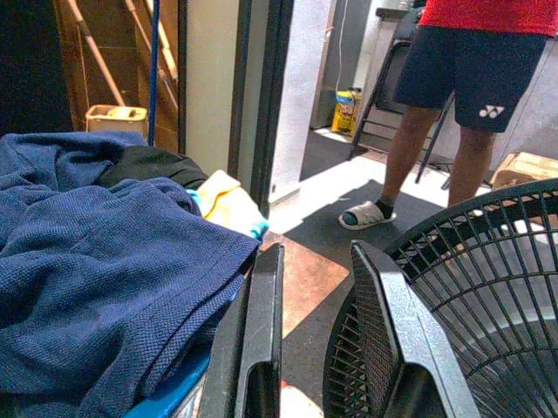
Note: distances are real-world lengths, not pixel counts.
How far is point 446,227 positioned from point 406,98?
1007 millimetres

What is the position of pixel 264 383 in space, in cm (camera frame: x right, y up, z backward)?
(-0.3, -3.4, -6.8)

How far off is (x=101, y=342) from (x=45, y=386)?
3.6 cm

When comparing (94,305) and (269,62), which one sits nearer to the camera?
(94,305)

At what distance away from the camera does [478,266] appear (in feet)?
0.72

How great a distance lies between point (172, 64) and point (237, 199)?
3.626 feet

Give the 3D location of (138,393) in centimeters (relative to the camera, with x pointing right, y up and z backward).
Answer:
(-5.9, -8.0, -14.9)

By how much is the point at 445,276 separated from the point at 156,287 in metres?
0.18

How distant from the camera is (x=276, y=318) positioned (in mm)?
76

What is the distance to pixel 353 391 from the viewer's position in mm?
265

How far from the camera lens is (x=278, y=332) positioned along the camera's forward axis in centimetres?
7.3

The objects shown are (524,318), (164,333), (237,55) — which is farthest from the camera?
(237,55)

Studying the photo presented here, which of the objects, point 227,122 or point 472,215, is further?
point 227,122

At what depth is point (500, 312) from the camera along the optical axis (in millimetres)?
214

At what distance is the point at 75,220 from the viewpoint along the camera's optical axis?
19.2cm

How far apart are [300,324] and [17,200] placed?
73.1 cm

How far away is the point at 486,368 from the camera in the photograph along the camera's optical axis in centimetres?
22.0

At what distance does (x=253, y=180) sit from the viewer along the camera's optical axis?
115.7cm

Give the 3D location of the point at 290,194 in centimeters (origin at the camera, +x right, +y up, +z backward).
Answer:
(4.5, 3.9, -131.6)

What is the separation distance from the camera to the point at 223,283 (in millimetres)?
179

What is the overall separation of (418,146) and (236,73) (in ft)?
2.16

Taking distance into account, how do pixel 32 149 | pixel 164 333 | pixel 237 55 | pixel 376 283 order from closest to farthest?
1. pixel 376 283
2. pixel 164 333
3. pixel 32 149
4. pixel 237 55
